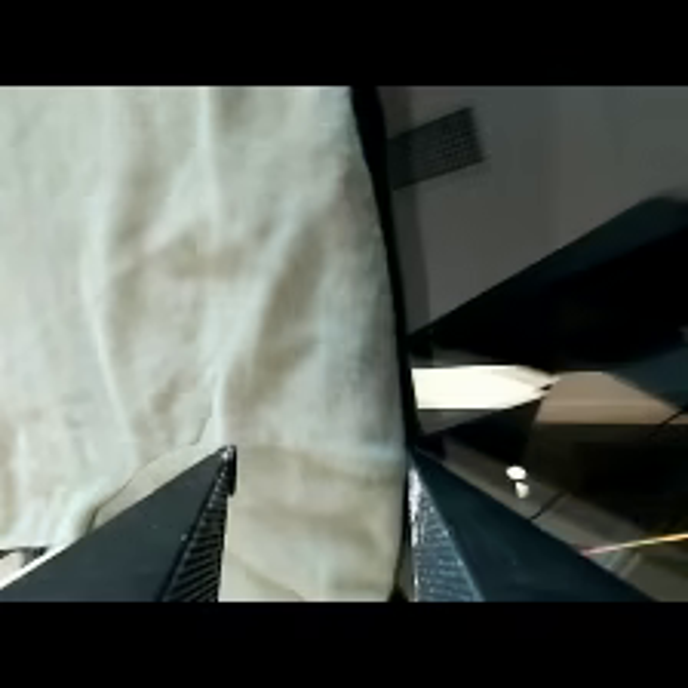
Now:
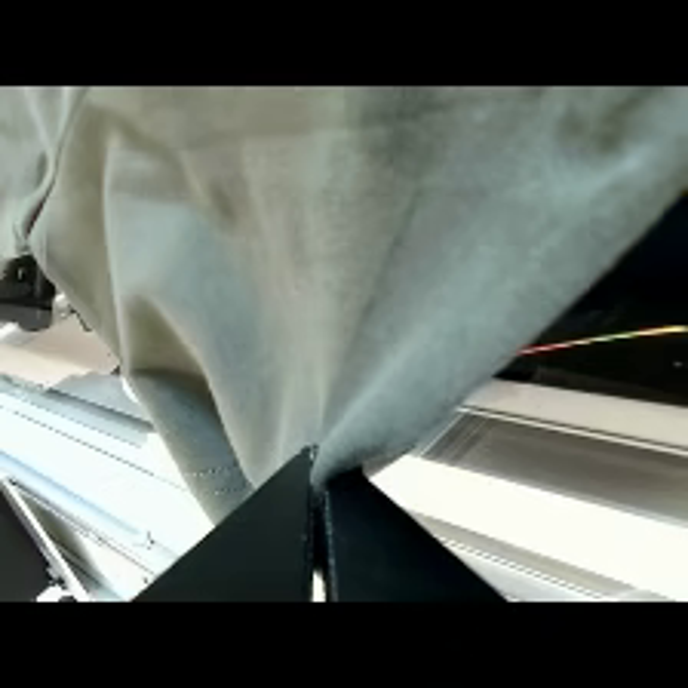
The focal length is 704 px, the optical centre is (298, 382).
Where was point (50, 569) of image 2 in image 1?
out of view
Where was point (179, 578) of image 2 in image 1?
on the gripper
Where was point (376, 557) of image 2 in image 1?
on the gripper
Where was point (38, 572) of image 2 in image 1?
out of view
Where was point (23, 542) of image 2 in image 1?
out of view
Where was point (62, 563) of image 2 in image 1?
out of view
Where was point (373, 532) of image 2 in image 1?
on the gripper
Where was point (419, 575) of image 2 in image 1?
on the gripper
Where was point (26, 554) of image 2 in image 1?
out of view
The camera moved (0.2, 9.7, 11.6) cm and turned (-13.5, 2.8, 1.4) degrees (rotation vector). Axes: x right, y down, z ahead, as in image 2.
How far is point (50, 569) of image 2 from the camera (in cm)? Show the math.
Same point in image 1: out of view, so can't triangulate
Depth ≈ 59.3 cm
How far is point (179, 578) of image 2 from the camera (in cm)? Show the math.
Same point in image 1: it moves with the camera, so can't triangulate
Depth ≈ 10.4 cm
